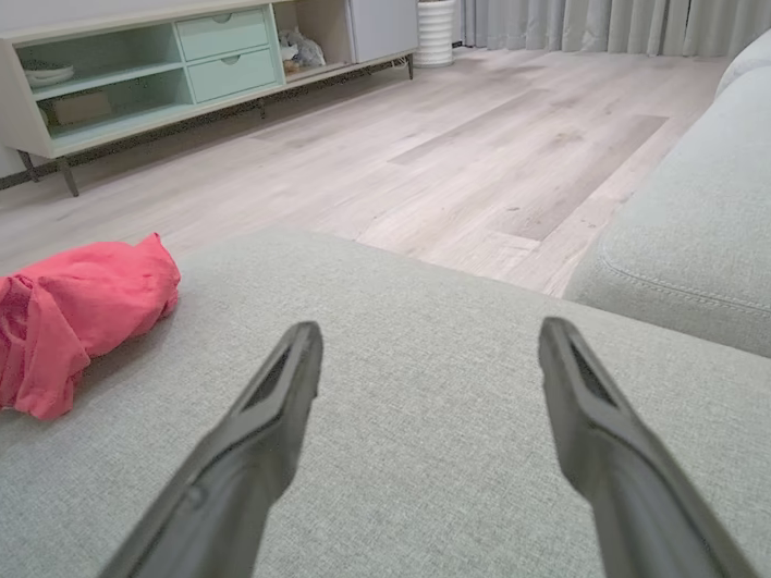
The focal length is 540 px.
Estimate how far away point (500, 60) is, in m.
3.41
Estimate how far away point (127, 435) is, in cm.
33.6
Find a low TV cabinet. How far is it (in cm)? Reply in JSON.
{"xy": [192, 64], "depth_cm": 199.3}
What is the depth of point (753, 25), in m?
2.94
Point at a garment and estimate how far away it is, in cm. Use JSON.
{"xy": [40, 326], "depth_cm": 33.8}
